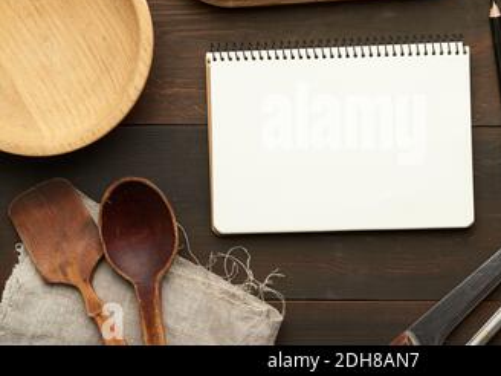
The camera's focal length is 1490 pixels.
The camera is separated from the point at x=52, y=282 by 1.2 m.
Measured from the camera, the dark wooden spoon at pixel x=141, y=245 is 1.2 m away.
Going straight from the spiral binding at pixel x=336, y=49 to the knife at pixel x=475, y=286 covers 0.2 m.
The z-distance from the camera to the open notebook at pixel x=341, y=138 is 1.2 m.
The estimated distance from the open notebook at pixel x=341, y=138 to the dark wooden spoon at pixel x=141, y=245 is 0.2 m.
The camera is separated from the knife at pixel x=475, y=286 by 1.2 m.
The distance from the camera to the spiral binding at pixel x=336, y=49 is 1.2 m.
